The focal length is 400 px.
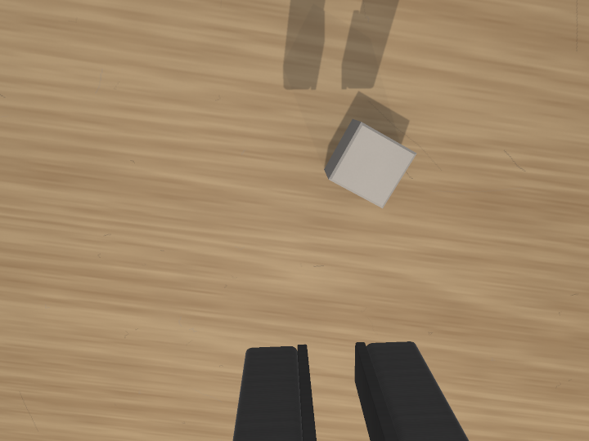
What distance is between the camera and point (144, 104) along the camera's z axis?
228 millimetres

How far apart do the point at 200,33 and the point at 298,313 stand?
179 millimetres

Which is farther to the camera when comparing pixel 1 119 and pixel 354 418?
pixel 354 418

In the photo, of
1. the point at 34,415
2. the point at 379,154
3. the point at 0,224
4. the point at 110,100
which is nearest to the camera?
the point at 379,154

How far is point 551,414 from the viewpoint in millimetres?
293

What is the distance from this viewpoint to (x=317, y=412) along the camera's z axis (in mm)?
292

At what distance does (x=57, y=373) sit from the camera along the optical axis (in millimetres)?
281

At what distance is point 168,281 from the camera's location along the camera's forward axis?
0.855 ft

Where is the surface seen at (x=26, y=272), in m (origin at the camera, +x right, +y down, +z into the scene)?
(-0.172, 0.033, 0.258)

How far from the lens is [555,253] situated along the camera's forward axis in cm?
25.6

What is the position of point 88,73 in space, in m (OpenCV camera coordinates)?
(-0.115, -0.082, 0.223)

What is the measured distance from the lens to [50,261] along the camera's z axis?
25.6cm

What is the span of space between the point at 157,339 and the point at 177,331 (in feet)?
0.05

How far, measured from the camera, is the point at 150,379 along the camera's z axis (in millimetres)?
283

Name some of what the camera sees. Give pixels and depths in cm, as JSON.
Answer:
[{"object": "cube", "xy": [368, 163], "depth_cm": 20.5}]

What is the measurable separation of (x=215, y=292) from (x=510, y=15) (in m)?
0.23

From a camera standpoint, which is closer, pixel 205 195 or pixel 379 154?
pixel 379 154

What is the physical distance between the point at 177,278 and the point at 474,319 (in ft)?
0.66
